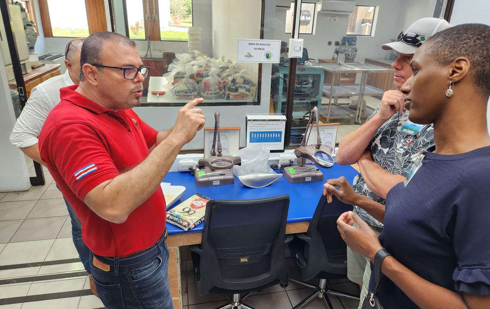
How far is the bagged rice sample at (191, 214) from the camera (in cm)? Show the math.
Edges: (169, 223), (209, 198)
Real size ≈ 27.9 cm
Size in pixels = √((209 - 169)² + (223 - 198)²) = 47 px
Focal length ≈ 300 px
Depth = focal length · real size / size in pixels = 300 · 27.9 / 47 = 178.1 cm
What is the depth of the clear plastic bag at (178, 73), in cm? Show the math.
Edges: (187, 53), (168, 88)
Real size ≈ 35.8 cm
Size in pixels = √((187 - 168)² + (88 - 53)²) = 40 px
Depth = focal length · real size / size in pixels = 300 · 35.8 / 40 = 268.5 cm
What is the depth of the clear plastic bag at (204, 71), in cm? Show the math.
Edges: (201, 55), (199, 82)
Real size ≈ 24.2 cm
Size in pixels = √((201 - 199)² + (82 - 55)²) = 27 px
Depth = focal length · real size / size in pixels = 300 · 24.2 / 27 = 268.9 cm
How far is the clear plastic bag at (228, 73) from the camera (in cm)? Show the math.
Edges: (220, 76), (237, 66)
Real size ≈ 18.8 cm
Size in pixels = √((237 - 220)² + (76 - 66)²) = 20 px
Depth = focal length · real size / size in pixels = 300 · 18.8 / 20 = 282.0 cm
